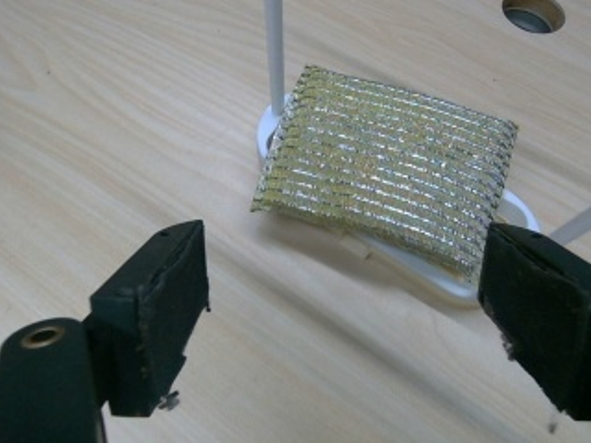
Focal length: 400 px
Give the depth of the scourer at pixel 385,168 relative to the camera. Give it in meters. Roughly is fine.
0.20

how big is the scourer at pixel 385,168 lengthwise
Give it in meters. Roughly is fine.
0.12

